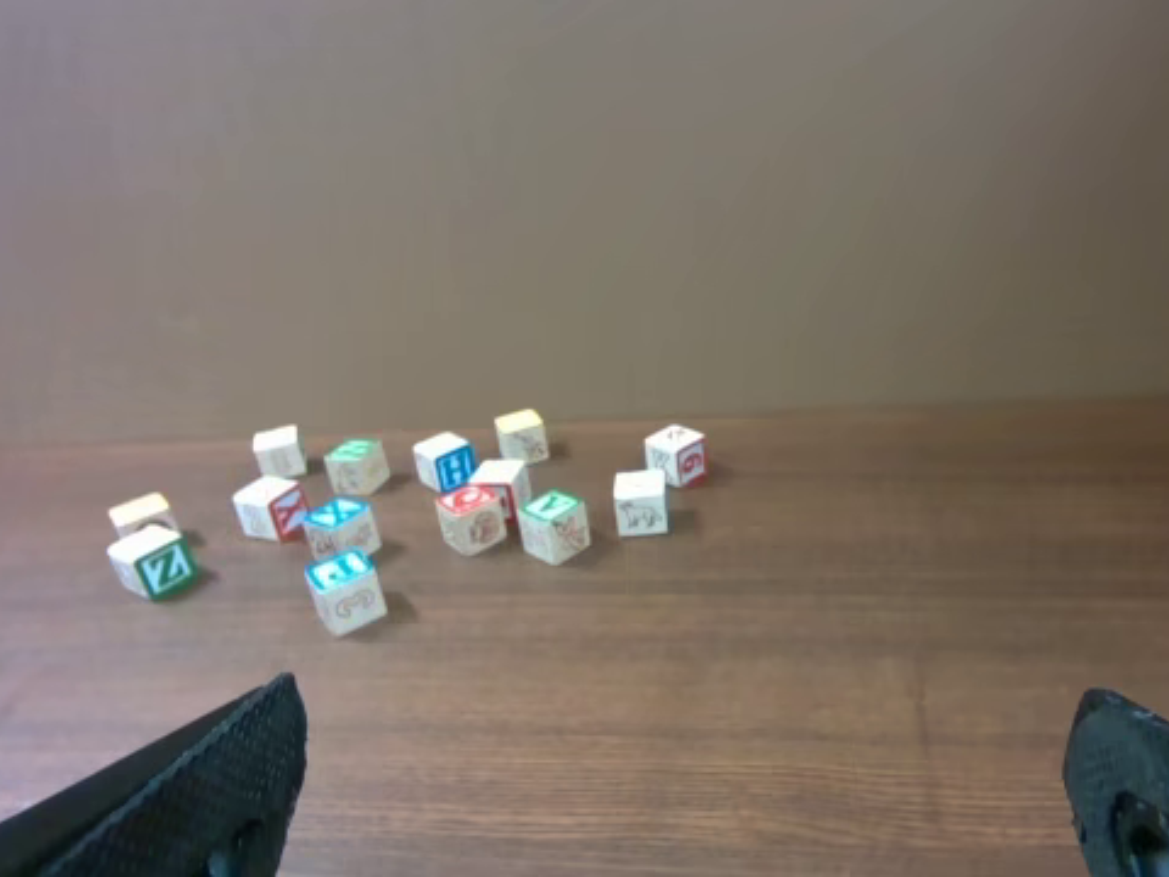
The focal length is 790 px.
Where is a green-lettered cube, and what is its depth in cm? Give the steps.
Pixel: (149, 556)
Edges: (139, 533), (169, 594)
Apparent size = √((169 − 139)² + (594 − 533)²) = 68 px
Real size ≈ 4.0 cm
Distance from the camera = focal length × real size / apparent size = 790 × 4.0 / 68 = 46.5 cm
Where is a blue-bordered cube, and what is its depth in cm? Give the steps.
Pixel: (339, 522)
Edges: (305, 530), (373, 524)
Apparent size = √((373 − 305)² + (530 − 524)²) = 68 px
Real size ≈ 3.8 cm
Distance from the camera = focal length × real size / apparent size = 790 × 3.8 / 68 = 44.1 cm
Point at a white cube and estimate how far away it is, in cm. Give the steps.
Pixel: (344, 583)
Edges: (334, 556), (358, 628)
Apparent size = √((358 − 334)² + (628 − 556)²) = 76 px
Real size ≈ 4.0 cm
Distance from the camera = focal length × real size / apparent size = 790 × 4.0 / 76 = 41.6 cm
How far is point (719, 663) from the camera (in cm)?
37.3
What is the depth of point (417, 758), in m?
0.336
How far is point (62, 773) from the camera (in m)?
0.345
